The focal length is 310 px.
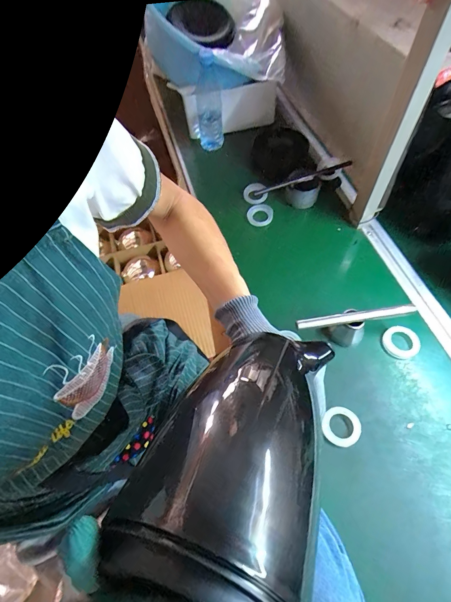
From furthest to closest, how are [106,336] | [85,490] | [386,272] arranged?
[386,272]
[85,490]
[106,336]

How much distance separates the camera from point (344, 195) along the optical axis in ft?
2.469

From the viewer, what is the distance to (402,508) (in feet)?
1.458

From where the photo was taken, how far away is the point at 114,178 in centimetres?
29.6

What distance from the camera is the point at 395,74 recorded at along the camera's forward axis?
46.0 centimetres

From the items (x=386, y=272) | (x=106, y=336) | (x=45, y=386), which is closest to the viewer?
(x=45, y=386)

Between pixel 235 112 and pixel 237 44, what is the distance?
153 mm

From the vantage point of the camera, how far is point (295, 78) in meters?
0.855

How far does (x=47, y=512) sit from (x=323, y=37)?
3.287 ft

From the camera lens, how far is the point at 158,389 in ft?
1.429

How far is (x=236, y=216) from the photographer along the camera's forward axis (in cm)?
76.8

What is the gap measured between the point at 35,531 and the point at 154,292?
497 millimetres

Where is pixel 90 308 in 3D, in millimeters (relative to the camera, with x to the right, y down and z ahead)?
(-124, 7, 287)

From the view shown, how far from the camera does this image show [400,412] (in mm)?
505

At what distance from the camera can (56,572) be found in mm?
377

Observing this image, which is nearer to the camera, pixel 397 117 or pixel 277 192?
pixel 397 117

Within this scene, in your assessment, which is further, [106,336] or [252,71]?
[252,71]

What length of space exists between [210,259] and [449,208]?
63.5 centimetres

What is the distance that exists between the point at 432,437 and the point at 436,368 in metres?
0.114

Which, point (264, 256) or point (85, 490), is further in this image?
point (264, 256)

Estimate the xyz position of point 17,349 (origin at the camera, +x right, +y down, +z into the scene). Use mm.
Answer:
(-160, 37, 241)

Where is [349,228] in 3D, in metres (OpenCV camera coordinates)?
(0.276, -0.161, 0.695)

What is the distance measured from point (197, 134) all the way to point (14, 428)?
840 mm
